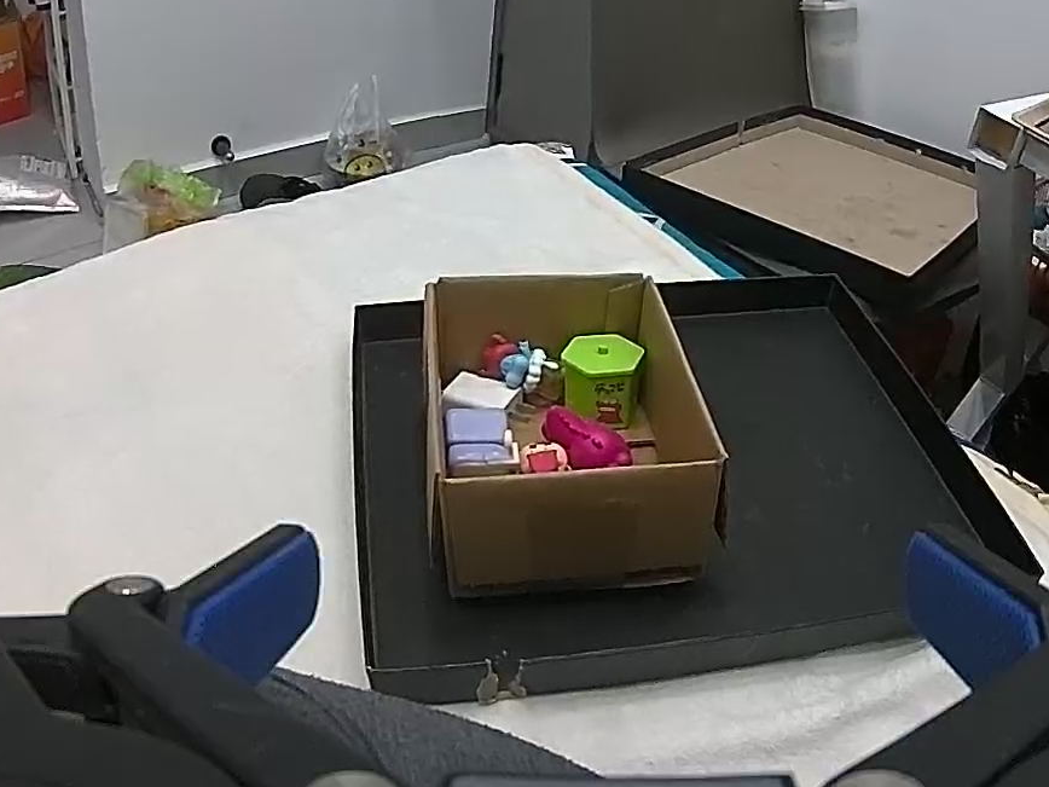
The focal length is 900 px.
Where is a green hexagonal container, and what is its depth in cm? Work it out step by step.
Position in the image: (604, 377)
Endpoints: (562, 375), (640, 384)
Size in pixels = √((640 − 562)² + (384 − 375)²) = 79 px
Real size ≈ 5.3 cm
Depth = focal length × real size ÷ size in pixels = 900 × 5.3 ÷ 79 = 60.4 cm
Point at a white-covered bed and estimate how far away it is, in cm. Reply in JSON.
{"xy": [82, 359], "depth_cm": 62.2}
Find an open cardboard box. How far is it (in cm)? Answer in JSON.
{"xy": [578, 516], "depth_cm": 46.1}
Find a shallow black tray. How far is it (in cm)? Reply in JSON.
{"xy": [819, 480], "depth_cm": 61.5}
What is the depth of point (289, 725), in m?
0.071
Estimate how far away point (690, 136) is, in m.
1.172
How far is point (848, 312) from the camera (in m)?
0.756
